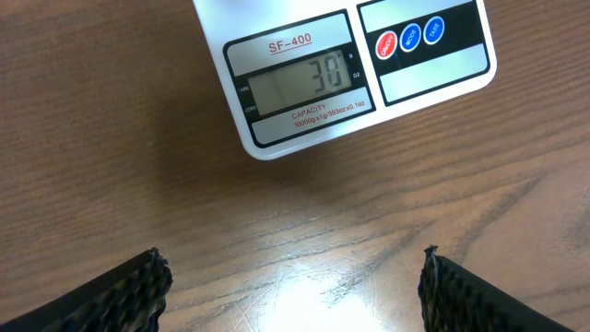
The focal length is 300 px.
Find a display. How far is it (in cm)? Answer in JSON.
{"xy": [314, 77], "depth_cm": 15.6}
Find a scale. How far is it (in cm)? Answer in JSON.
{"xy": [330, 65], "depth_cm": 15.7}
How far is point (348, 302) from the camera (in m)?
0.171
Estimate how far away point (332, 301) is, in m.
0.170
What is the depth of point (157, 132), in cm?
16.4
